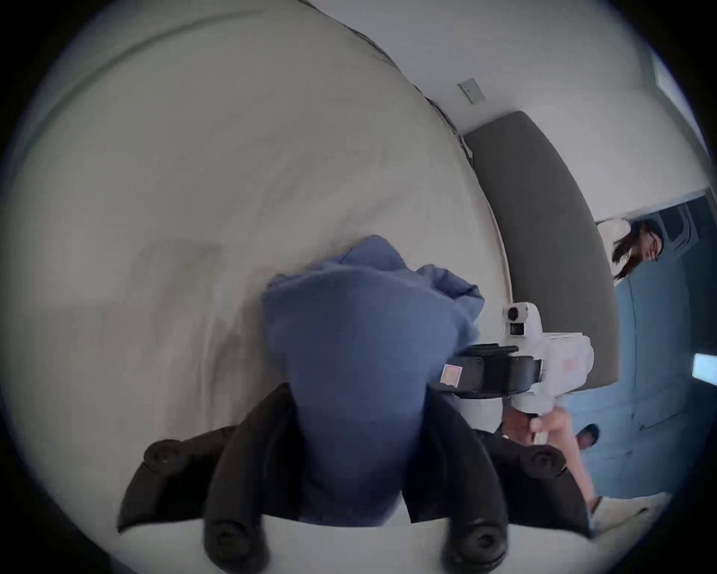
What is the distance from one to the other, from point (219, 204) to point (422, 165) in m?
0.338

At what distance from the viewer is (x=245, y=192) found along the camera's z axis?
110 mm

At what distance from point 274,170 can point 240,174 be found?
1.03 inches

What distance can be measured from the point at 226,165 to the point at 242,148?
21mm

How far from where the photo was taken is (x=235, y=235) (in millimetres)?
103

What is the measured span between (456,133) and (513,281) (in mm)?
939

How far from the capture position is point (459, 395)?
0.166 m

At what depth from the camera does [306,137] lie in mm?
152

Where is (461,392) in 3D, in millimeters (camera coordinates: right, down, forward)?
(94, 96, 165)

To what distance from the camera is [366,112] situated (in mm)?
240

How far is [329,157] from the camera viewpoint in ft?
0.549

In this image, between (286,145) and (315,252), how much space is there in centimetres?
9.1

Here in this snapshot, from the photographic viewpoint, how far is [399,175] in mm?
247

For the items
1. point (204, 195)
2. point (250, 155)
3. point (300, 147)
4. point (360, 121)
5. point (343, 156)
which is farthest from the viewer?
point (360, 121)

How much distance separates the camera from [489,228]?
2.171 feet

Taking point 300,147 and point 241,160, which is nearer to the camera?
point 241,160

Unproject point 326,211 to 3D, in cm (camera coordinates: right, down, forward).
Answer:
(-2.4, -5.7, 15.3)

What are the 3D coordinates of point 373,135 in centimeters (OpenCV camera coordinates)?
(1.9, -20.0, 23.2)

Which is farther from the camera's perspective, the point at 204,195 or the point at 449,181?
the point at 449,181

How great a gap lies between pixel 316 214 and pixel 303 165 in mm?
45

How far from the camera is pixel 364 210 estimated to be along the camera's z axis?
0.600 ft

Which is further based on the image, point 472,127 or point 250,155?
point 472,127

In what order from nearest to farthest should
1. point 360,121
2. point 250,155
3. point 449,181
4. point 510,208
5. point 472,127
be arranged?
point 250,155 < point 360,121 < point 449,181 < point 510,208 < point 472,127
